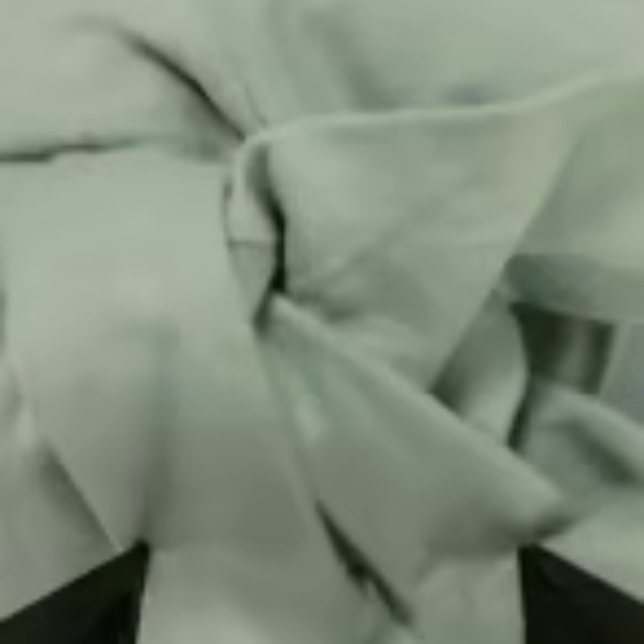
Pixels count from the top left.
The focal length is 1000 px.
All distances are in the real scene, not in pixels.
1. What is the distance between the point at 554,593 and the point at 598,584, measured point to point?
~0.8 cm.
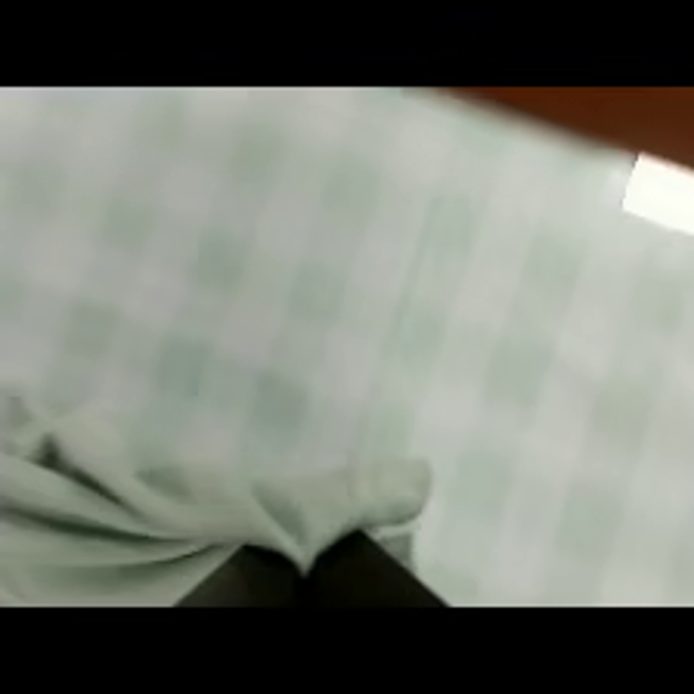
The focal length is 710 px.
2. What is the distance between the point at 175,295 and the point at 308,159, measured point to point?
~12.9 cm.
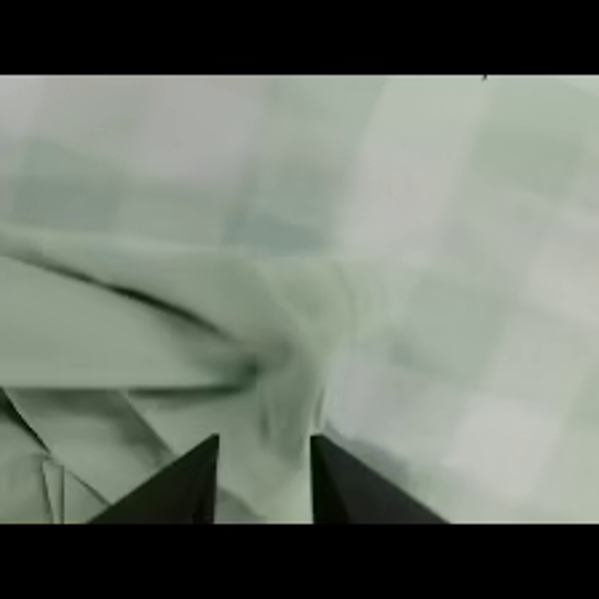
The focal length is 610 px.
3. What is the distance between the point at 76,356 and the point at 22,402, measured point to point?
~2.9 cm.
